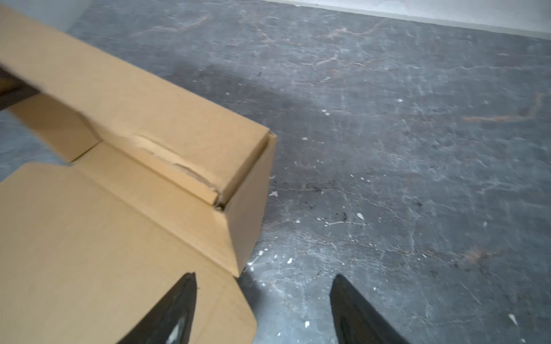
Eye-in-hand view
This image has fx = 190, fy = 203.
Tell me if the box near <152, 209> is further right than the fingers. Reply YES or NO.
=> NO
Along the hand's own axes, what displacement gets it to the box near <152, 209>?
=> left: 144 mm, down: 60 mm and forward: 135 mm
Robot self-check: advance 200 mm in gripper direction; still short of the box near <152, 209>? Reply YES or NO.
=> NO
